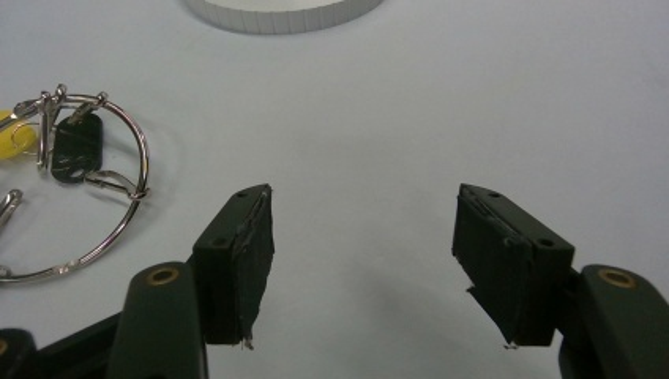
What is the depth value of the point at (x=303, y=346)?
5.0 in
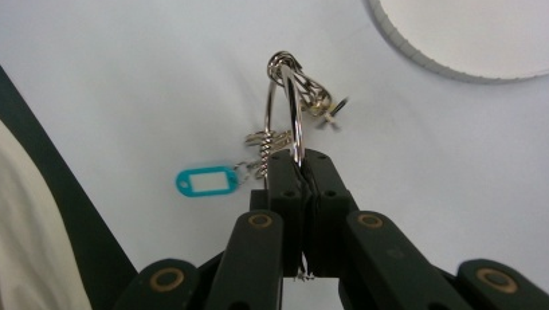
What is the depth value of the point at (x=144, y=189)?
9.0 in
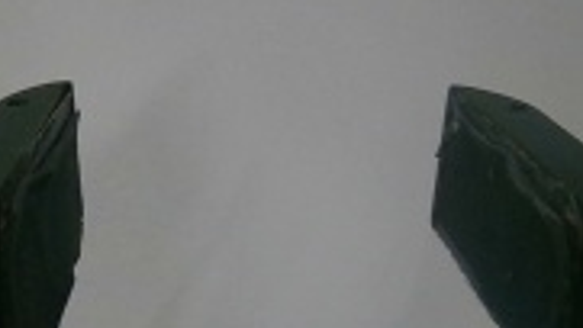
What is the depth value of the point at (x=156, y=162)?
7.4 in
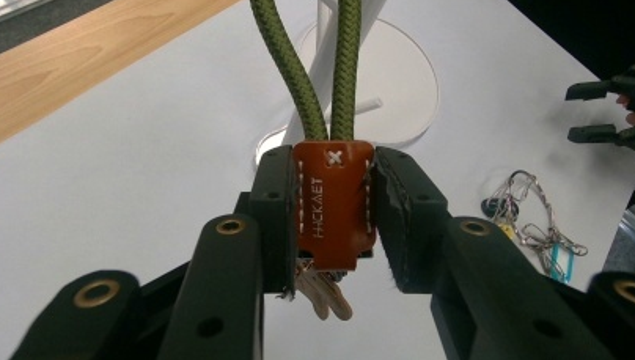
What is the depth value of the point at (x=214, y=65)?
13.4 in
